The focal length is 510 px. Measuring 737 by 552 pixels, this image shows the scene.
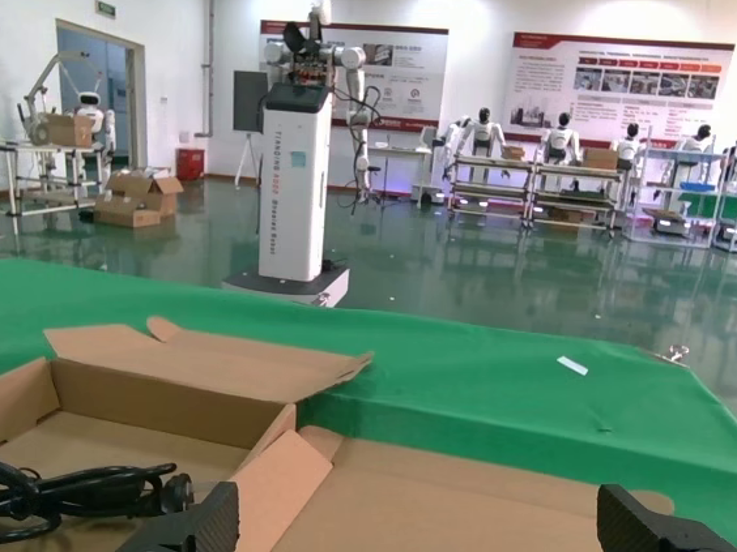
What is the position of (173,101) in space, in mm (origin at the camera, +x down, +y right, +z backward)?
(-2213, -2469, -6523)

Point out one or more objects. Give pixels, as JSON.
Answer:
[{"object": "cord", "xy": [77, 491]}]

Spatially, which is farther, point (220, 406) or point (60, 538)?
point (220, 406)

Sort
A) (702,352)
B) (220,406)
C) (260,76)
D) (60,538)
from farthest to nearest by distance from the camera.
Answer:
(260,76) > (702,352) > (220,406) > (60,538)

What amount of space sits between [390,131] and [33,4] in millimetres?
3851

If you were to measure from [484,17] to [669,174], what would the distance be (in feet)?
9.234

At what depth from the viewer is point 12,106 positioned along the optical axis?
15.935 feet

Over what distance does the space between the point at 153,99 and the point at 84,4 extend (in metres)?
1.206

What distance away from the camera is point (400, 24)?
6.128 m

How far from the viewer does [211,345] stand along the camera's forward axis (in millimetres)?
658

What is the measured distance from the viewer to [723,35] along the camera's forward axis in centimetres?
561.5

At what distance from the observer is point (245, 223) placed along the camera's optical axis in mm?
5033

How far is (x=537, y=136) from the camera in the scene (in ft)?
20.161

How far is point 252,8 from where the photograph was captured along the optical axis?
6.437m

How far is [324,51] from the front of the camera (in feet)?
8.171

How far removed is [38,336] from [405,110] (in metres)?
6.155

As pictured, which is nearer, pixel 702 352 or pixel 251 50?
pixel 702 352

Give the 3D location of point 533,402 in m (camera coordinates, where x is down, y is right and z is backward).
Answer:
(0.141, 0.184, -0.564)
